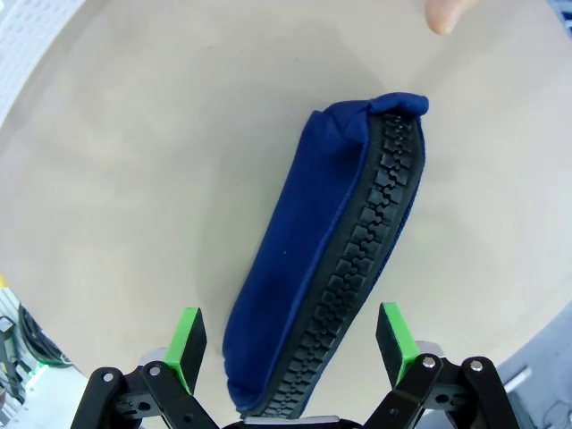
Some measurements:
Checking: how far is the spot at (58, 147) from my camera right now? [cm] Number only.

22.4

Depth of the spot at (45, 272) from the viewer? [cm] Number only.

25.9

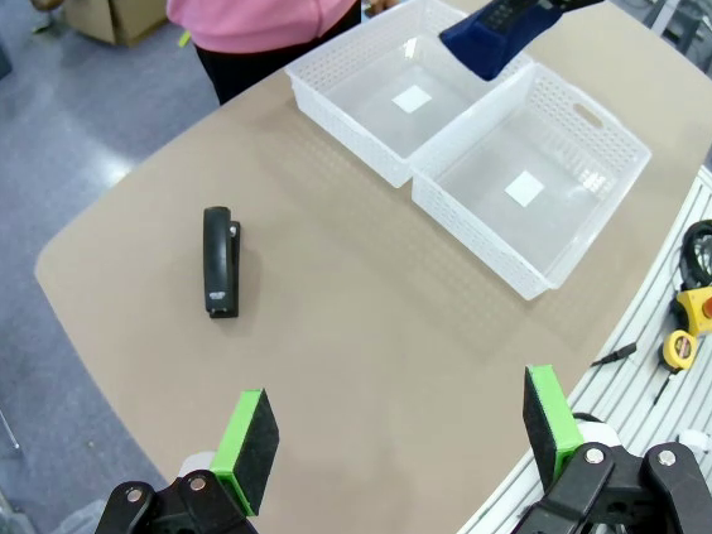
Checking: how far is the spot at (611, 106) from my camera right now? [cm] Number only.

66.4

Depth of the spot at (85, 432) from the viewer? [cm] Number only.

123.9

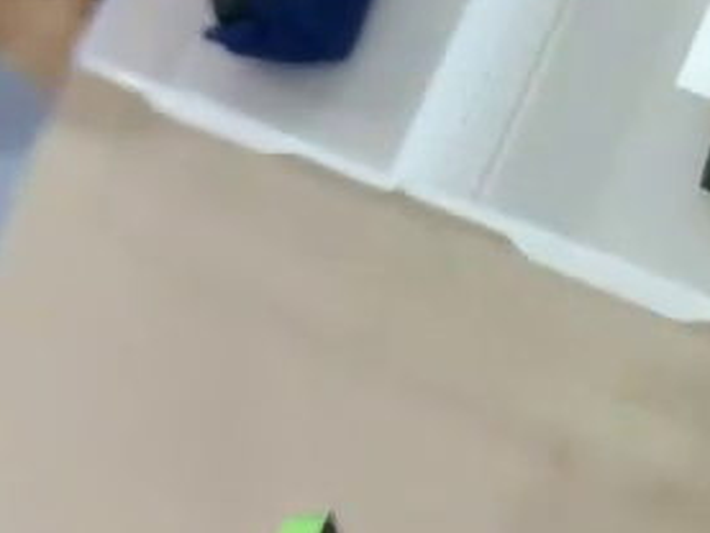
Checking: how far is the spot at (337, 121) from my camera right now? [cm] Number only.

52.3

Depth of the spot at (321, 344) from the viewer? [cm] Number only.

50.8

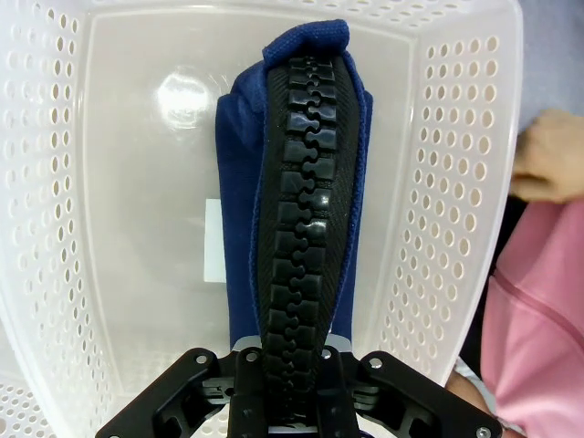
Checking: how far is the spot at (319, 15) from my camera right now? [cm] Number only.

15.2

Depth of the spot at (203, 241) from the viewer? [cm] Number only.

18.2

